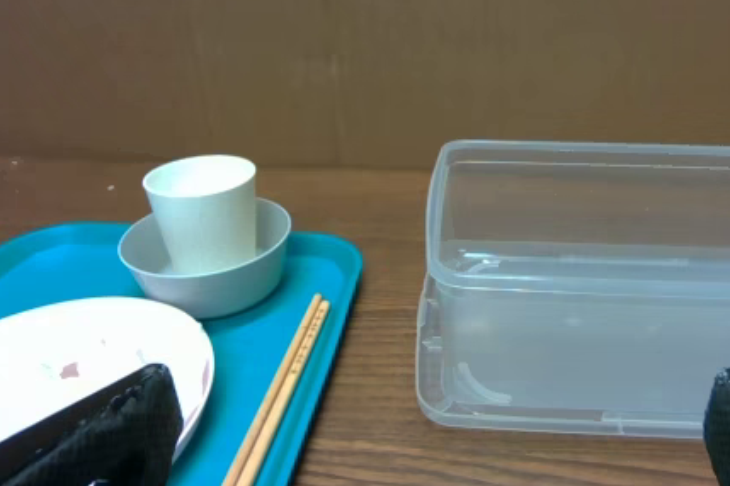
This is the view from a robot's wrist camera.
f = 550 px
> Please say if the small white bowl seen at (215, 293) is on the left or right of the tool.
Left
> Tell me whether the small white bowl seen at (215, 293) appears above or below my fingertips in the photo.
Above
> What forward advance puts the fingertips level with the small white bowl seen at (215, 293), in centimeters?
About 23.4cm
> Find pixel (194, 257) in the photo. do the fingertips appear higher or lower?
Lower
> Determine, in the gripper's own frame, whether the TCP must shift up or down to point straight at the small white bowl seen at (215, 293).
Down
